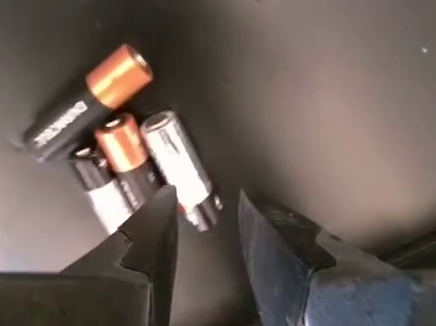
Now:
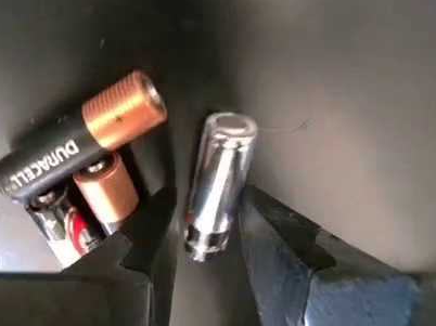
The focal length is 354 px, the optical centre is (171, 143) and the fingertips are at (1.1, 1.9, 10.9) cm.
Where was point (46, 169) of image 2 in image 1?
[63, 127]
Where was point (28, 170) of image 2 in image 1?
[48, 130]
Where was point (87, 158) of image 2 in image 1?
[97, 115]
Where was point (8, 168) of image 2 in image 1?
[33, 132]
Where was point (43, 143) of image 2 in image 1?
[59, 107]
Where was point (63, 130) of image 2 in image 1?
[73, 95]
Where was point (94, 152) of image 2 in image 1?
[100, 109]
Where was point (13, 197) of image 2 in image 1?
[39, 156]
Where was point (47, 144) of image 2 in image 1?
[61, 108]
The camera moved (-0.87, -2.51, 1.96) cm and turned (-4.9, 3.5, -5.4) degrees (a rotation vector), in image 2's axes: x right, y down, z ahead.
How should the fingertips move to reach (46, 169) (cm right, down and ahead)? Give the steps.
Match in image 1: (63, 127)
Lens distortion: small
With the camera's turn undone = (63, 127) rotated by (4.9, -3.5, 5.4) degrees = (41, 84)
Disparity in y = 84 - 169 = -85 px
Pixels from centre = 84 - 143 = -59 px
Depth = (focal length * move down - pixels from centre * move ahead) / disparity = (354 * (-2.51) - (-59) * 1.96) / (-85) = (-888.54 - (-115.64)) / (-85) = -772.9 / (-85) = 9.1 cm
Right of the camera = (x - centre x) * depth / focal length = (46 - 171) * 9.1 / 354 = -3.2 cm
Down from the camera = (y - centre y) * depth / focal length = (169 - 143) * 9.1 / 354 = 0.7 cm
From the fingertips = (right, down, depth) - fingertips = (-3.2, 0.7, 9.1) - (1.1, 1.9, 10.9) = (-4.3, -1.2, -1.8) cm
Between the fingers? maybe
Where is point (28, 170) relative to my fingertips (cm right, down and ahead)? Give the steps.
Match in image 1: (48, 130)
Lens distortion: small
With the camera's turn undone = (48, 130) rotated by (4.9, -3.5, 5.4) degrees = (25, 86)
Disparity in y = 86 - 170 = -84 px
Pixels from centre = 86 - 143 = -57 px
Depth = (focal length * move down - pixels from centre * move ahead) / disparity = (354 * (-2.51) - (-57) * 1.96) / (-84) = (-888.54 - (-111.72)) / (-84) = -776.82 / (-84) = 9.2 cm
Right of the camera = (x - centre x) * depth / focal length = (28 - 171) * 9.2 / 354 = -3.7 cm
Down from the camera = (y - centre y) * depth / focal length = (170 - 143) * 9.2 / 354 = 0.7 cm
From the fingertips = (right, down, depth) - fingertips = (-3.7, 0.7, 9.2) - (1.1, 1.9, 10.9) = (-4.8, -1.2, -1.7) cm
Between the fingers? maybe
